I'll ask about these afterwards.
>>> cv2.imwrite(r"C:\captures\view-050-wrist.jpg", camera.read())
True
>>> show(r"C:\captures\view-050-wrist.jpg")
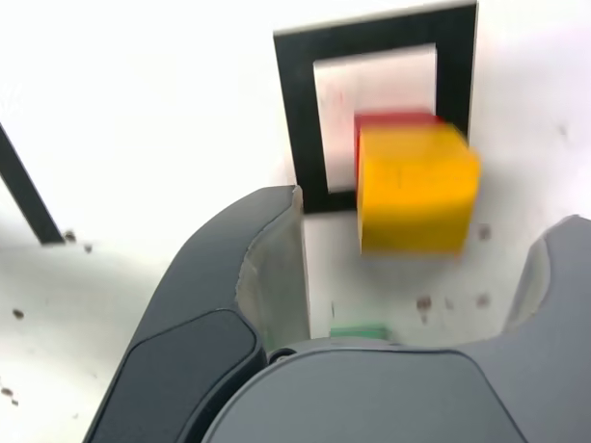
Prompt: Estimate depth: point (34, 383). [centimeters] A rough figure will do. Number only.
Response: 35

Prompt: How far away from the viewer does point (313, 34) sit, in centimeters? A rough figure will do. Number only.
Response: 19

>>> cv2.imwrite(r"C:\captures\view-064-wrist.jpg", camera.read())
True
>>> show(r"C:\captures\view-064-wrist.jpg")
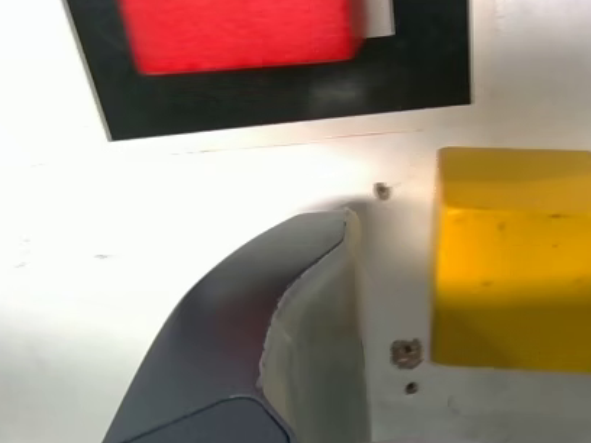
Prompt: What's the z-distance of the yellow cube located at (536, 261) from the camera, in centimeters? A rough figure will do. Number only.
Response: 11

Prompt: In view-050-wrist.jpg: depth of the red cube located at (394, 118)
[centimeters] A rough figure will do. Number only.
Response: 19

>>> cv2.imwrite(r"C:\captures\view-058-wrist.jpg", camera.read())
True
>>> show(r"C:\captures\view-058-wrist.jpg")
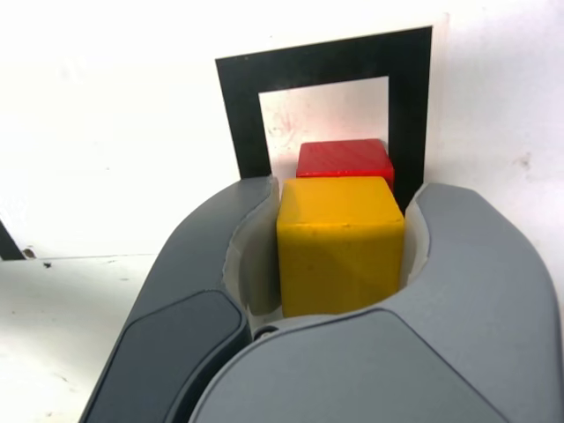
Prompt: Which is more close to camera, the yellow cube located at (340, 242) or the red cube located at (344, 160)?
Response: yellow cube

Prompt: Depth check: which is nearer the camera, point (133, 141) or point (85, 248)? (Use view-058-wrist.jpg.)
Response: point (133, 141)

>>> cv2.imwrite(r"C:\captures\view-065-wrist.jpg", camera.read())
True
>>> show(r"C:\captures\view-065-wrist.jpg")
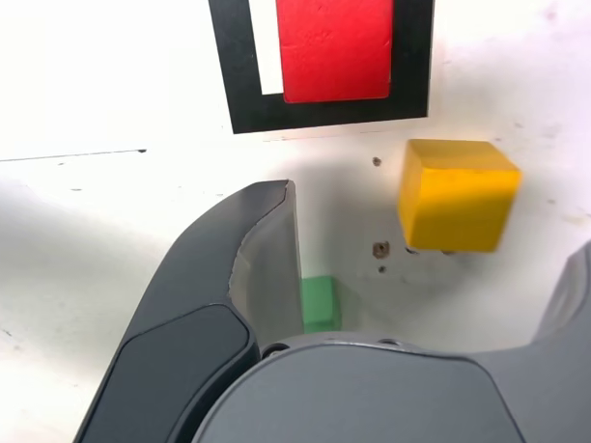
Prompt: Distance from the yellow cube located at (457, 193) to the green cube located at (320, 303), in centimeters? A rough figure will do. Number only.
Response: 10

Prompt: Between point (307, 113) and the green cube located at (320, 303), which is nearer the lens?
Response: point (307, 113)

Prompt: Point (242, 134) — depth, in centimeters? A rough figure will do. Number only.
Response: 19

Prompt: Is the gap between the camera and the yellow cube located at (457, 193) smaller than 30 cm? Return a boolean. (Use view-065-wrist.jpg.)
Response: true

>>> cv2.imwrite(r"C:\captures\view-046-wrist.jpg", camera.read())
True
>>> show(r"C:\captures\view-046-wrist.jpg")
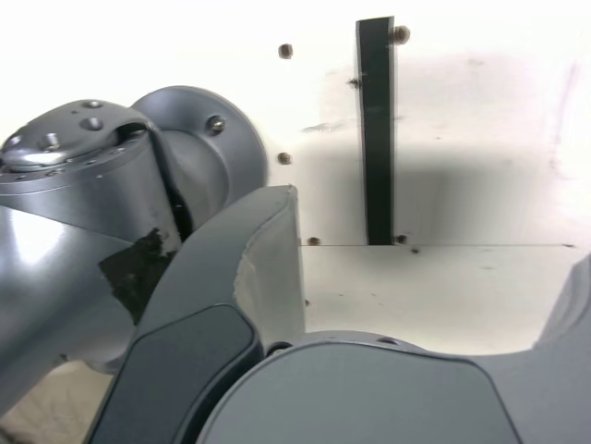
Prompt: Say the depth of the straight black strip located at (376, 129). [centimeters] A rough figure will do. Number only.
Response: 22

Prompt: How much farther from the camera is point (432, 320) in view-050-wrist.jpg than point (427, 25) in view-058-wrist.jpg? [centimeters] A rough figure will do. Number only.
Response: 12

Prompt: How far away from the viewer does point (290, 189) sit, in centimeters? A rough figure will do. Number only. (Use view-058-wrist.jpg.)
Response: 13

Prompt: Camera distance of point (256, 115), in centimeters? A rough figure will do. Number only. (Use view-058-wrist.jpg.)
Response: 17

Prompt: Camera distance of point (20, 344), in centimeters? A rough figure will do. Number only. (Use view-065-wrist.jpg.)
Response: 29

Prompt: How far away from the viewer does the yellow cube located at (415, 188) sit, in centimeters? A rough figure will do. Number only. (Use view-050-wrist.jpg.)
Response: 13

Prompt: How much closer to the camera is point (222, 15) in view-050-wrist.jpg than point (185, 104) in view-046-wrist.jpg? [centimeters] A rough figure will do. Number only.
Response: 4

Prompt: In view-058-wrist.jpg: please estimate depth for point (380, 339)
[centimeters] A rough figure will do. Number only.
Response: 6

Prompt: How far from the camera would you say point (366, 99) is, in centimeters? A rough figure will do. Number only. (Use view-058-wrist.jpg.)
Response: 16

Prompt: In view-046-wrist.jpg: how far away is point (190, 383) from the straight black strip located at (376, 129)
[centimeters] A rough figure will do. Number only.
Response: 20

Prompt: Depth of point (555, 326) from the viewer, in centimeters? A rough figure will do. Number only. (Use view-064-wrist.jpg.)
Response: 12

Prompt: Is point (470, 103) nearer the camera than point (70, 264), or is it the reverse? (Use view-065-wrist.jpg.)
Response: point (470, 103)

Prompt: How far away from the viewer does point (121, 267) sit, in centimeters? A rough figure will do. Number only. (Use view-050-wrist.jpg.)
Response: 27

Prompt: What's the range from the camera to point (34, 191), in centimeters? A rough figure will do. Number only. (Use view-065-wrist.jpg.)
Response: 22

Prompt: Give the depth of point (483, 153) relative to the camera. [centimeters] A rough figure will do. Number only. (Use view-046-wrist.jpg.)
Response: 22

